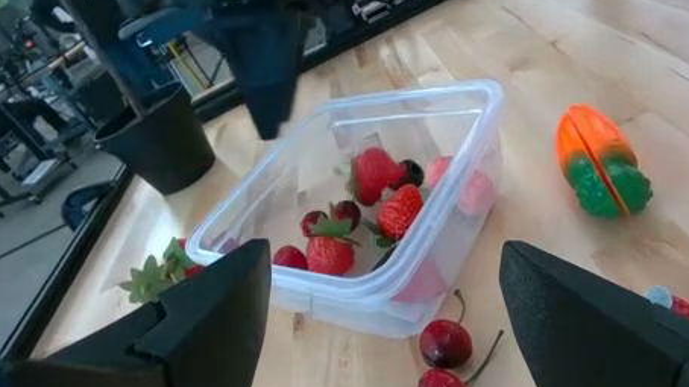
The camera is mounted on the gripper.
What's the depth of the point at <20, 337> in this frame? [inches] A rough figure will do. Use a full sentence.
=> The point at <20, 337> has a depth from the camera of 17 inches.
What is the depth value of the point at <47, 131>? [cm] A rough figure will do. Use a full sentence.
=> From the lens, the point at <47, 131> is about 376 centimeters away.
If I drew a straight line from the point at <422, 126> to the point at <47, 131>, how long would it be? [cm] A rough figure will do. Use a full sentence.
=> Between the point at <422, 126> and the point at <47, 131>, the distance is 419 centimeters.
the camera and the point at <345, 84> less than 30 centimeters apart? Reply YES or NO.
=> NO
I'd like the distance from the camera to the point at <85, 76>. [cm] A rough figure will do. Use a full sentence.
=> The distance between the lens and the point at <85, 76> is 356 centimeters.
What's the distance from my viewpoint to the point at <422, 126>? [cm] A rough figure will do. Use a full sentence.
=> Measured from the camera, the point at <422, 126> is 33 centimeters away.
